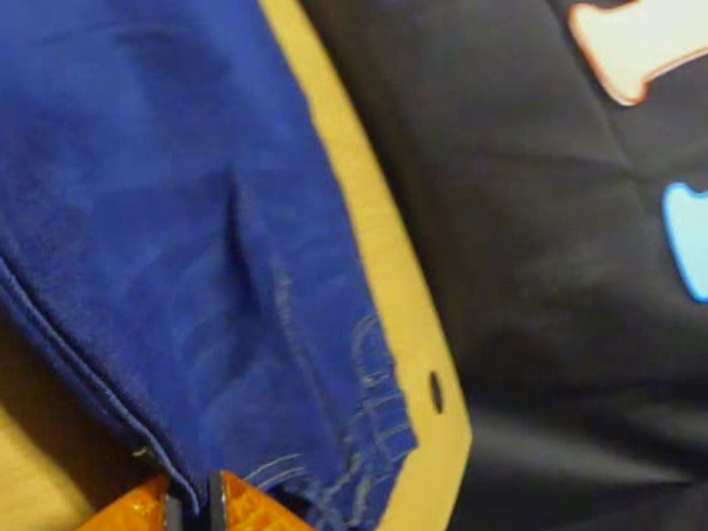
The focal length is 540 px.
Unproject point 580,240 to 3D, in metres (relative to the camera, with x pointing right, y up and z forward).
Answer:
(0.306, 0.035, 0.653)

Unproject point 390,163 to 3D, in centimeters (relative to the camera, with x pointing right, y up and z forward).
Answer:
(5.5, 15.6, 70.6)

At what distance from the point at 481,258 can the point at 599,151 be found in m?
0.23

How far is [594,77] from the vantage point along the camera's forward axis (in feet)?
1.98

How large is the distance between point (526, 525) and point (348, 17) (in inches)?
36.90

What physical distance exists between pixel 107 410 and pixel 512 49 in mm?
679

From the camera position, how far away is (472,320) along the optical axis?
2.372 feet

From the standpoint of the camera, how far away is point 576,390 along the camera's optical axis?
0.71 metres

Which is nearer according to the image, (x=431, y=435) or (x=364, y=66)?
(x=431, y=435)

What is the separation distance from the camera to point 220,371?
0.20 meters

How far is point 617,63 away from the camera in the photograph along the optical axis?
59.1cm

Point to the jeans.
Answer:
(102, 112)

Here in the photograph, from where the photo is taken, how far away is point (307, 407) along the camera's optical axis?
9.38 inches

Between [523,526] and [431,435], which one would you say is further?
[523,526]

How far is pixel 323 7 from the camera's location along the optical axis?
0.68m

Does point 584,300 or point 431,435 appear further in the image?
point 584,300

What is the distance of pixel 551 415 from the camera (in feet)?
2.40

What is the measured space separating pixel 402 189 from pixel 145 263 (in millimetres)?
562
